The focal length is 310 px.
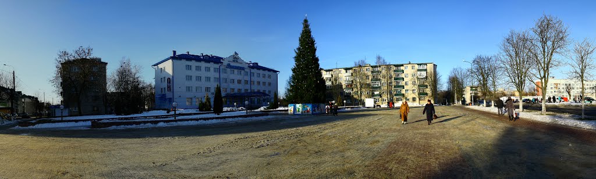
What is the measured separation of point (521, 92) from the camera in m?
30.1

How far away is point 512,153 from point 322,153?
458cm

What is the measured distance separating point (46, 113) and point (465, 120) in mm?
68747

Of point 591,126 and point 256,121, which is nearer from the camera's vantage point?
point 591,126

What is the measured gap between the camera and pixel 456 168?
587 centimetres

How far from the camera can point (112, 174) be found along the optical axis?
6141 millimetres

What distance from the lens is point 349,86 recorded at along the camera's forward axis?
7662 cm

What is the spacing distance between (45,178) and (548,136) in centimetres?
1408

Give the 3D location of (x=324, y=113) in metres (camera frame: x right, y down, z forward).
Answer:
(3.12, 2.78, 36.59)

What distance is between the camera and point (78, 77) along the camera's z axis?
4062 centimetres

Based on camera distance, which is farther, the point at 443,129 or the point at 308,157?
the point at 443,129

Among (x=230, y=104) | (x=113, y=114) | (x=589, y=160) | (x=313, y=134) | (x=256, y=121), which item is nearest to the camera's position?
(x=589, y=160)

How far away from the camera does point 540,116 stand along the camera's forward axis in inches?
802

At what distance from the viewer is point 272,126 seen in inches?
722

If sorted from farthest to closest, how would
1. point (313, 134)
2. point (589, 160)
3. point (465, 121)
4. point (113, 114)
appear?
1. point (113, 114)
2. point (465, 121)
3. point (313, 134)
4. point (589, 160)

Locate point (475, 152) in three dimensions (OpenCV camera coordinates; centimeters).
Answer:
(436, 155, 762)

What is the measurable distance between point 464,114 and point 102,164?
26.4 m

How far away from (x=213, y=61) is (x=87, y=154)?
59.7 m

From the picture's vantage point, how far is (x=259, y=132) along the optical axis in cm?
1466

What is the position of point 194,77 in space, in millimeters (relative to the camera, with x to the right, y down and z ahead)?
(-21008, -2426, 63062)

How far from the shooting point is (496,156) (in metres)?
7.07

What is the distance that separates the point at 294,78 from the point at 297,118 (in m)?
11.6

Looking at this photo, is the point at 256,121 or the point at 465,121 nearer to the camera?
the point at 465,121
